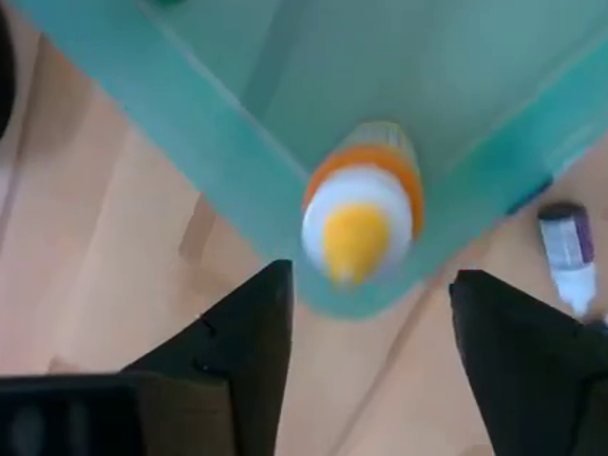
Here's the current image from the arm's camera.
**What advance is still needed to bring the fingertips level with the small bottle at <565, 233>? (in centimetres)**
Looks like 7 cm.

**What lateral offset separates the small bottle at <565, 233> from the gripper's fingertips? (in centimetres)**
My estimate is 8 cm right.

